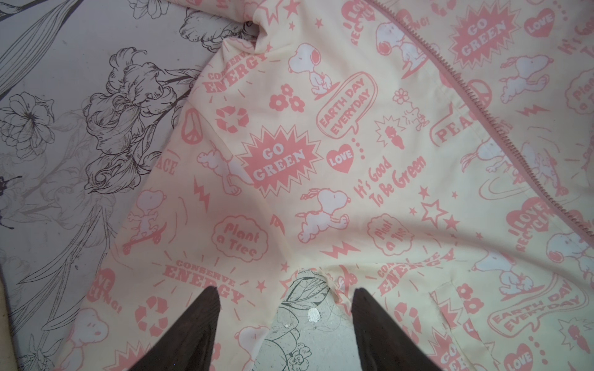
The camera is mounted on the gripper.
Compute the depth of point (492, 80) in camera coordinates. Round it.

The camera is 0.21m from point (492, 80).

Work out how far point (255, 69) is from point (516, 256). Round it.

Around 0.29m.

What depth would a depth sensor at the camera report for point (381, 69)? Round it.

The depth is 0.20m.

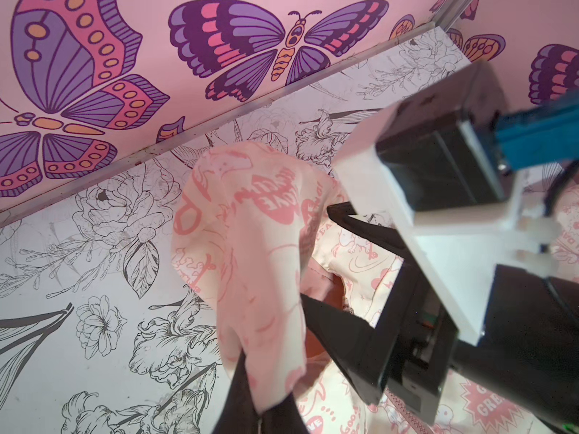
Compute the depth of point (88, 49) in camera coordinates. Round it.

The camera is 0.21m from point (88, 49).

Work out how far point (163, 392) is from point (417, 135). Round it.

Around 0.34m.

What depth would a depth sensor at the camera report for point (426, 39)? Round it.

The depth is 0.51m.

